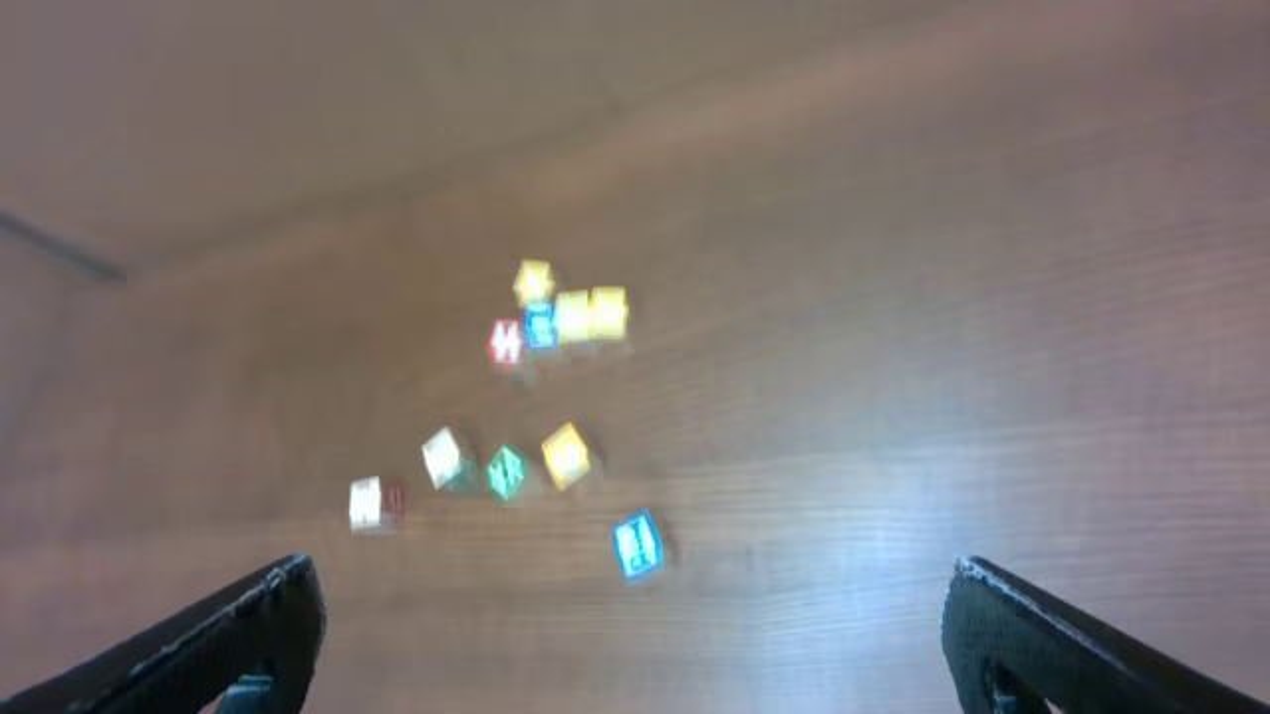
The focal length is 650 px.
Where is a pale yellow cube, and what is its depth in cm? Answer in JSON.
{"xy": [566, 455], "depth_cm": 48.1}
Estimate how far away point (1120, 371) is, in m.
0.390
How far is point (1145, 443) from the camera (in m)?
0.371
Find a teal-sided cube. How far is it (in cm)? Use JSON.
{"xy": [637, 542], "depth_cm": 43.3}
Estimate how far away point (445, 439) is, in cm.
53.2
